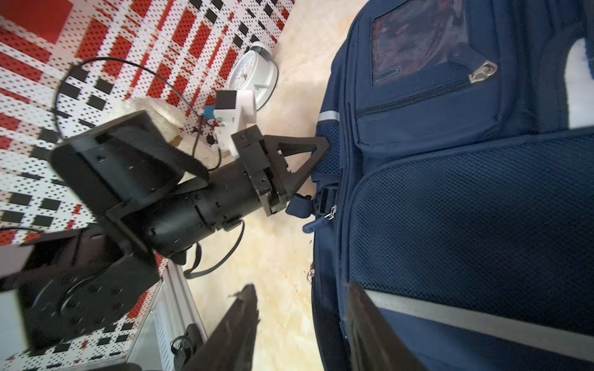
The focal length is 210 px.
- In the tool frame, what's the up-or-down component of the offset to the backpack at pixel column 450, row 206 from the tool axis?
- 1.1 cm up
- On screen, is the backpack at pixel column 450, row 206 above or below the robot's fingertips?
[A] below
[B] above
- [B]
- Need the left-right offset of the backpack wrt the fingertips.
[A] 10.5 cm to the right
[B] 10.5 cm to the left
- [A]
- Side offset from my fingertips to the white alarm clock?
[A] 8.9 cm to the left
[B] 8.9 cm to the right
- [A]
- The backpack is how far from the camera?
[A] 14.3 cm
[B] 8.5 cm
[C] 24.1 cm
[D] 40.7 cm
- [A]
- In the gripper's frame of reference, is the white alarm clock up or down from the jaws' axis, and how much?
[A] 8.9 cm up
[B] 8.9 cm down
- [A]
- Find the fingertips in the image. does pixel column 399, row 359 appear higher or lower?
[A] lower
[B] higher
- [A]
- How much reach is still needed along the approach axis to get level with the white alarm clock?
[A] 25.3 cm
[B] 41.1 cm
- [B]
